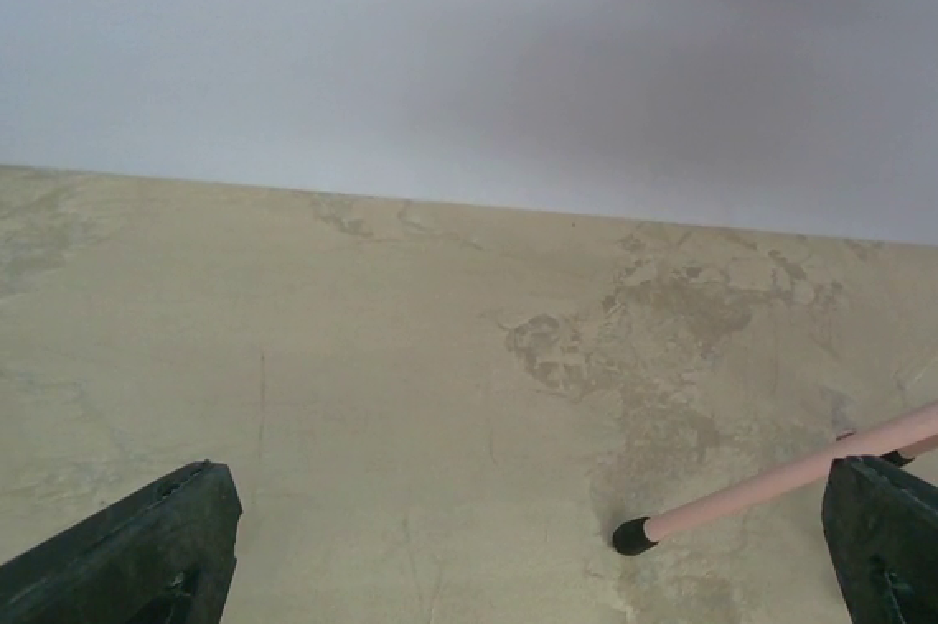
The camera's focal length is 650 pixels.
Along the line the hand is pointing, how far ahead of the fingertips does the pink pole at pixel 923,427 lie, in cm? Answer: About 15 centimetres.
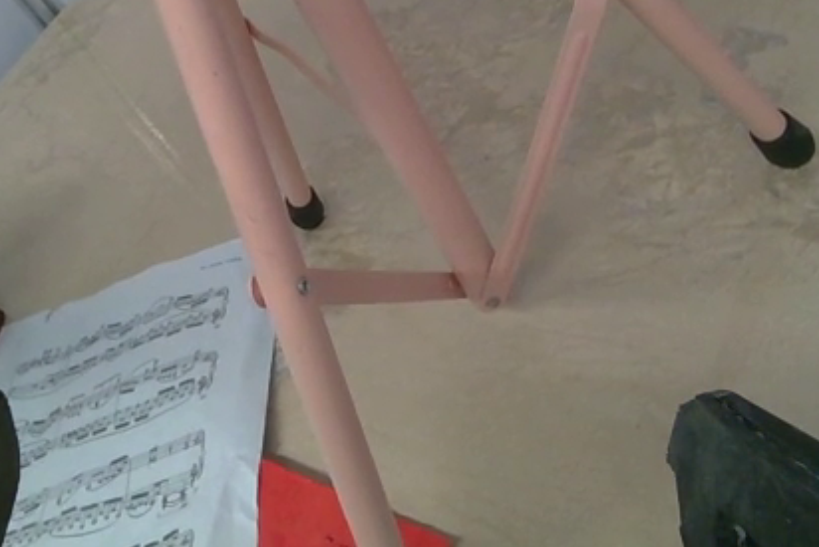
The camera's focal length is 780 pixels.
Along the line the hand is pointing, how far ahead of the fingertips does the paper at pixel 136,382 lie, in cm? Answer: About 25 centimetres.
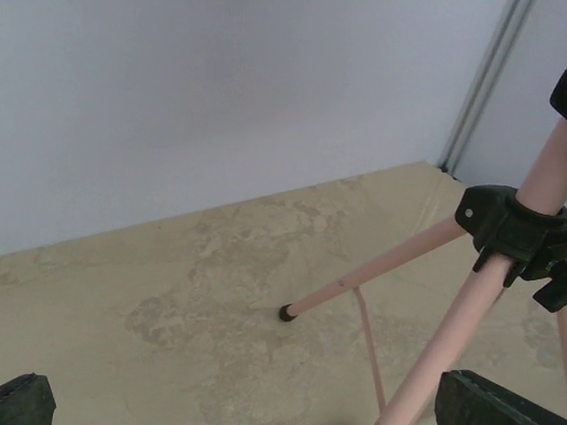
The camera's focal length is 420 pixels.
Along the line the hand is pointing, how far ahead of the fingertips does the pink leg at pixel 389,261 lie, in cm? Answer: About 23 centimetres.
